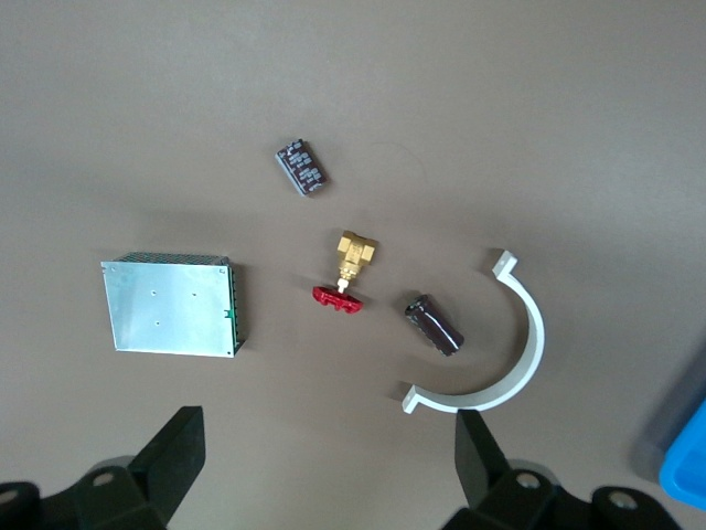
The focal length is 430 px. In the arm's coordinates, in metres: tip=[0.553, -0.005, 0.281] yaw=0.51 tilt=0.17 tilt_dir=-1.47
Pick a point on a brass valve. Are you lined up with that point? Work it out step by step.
Brass valve: pixel (350, 265)
Going straight down, the gripper lands at: (364, 267)
Error right in the picture ~ -0.013 m
Error up in the picture ~ 0.004 m
Picture right, in the arm's axes = (cos(yaw), sin(yaw)) = (cos(0.51), sin(0.51)) = (0.873, 0.488)
Picture up, in the arm's axes = (-sin(yaw), cos(yaw)) = (-0.488, 0.873)
Move = error right * picture right + error up * picture up = -0.013 * (0.873, 0.488) + 0.004 * (-0.488, 0.873) = (-0.013, -0.003) m
Target = tip + move = (0.553, -0.005) + (-0.013, -0.003) = (0.540, -0.008) m
Distance to move = sqrt((-0.013)**2 + (-0.003)**2) = 0.013 m
Lined up (within 0.02 m)? 0.013 < 0.02, so yes
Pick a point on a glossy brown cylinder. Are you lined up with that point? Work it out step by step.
Glossy brown cylinder: pixel (432, 324)
Going straight down, the gripper lands at: (364, 267)
Error right in the picture ~ 0.067 m
Error up in the picture ~ -0.056 m
Picture right, in the arm's axes = (cos(yaw), sin(yaw)) = (cos(0.51), sin(0.51)) = (0.873, 0.488)
Picture up, in the arm's axes = (-sin(yaw), cos(yaw)) = (-0.488, 0.873)
Move = error right * picture right + error up * picture up = 0.067 * (0.873, 0.488) + (-0.056) * (-0.488, 0.873) = (0.086, -0.016) m
Target = tip + move = (0.553, -0.005) + (0.086, -0.016) = (0.639, -0.021) m
Distance to move = sqrt(0.086**2 + (-0.016)**2) = 0.087 m
Lined up (within 0.02 m)? 0.087 >= 0.02, so no
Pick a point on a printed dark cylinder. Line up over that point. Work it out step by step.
Printed dark cylinder: pixel (300, 167)
Going straight down, the gripper lands at: (364, 267)
Error right in the picture ~ -0.056 m
Error up in the picture ~ 0.097 m
Picture right, in the arm's axes = (cos(yaw), sin(yaw)) = (cos(0.51), sin(0.51)) = (0.873, 0.488)
Picture up, in the arm's axes = (-sin(yaw), cos(yaw)) = (-0.488, 0.873)
Move = error right * picture right + error up * picture up = -0.056 * (0.873, 0.488) + 0.097 * (-0.488, 0.873) = (-0.096, 0.057) m
Target = tip + move = (0.553, -0.005) + (-0.096, 0.057) = (0.457, 0.052) m
Distance to move = sqrt((-0.096)**2 + 0.057**2) = 0.112 m
Lined up before the move (within 0.02 m)? 0.112 >= 0.02, so no
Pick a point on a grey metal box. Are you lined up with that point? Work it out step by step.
Grey metal box: pixel (171, 304)
Going straight down, the gripper lands at: (364, 267)
Error right in the picture ~ -0.193 m
Error up in the picture ~ -0.033 m
Picture right, in the arm's axes = (cos(yaw), sin(yaw)) = (cos(0.51), sin(0.51)) = (0.873, 0.488)
Picture up, in the arm's axes = (-sin(yaw), cos(yaw)) = (-0.488, 0.873)
Move = error right * picture right + error up * picture up = -0.193 * (0.873, 0.488) + (-0.033) * (-0.488, 0.873) = (-0.152, -0.123) m
Target = tip + move = (0.553, -0.005) + (-0.152, -0.123) = (0.401, -0.128) m
Distance to move = sqrt((-0.152)**2 + (-0.123)**2) = 0.196 m
Lined up (within 0.02 m)? 0.196 >= 0.02, so no
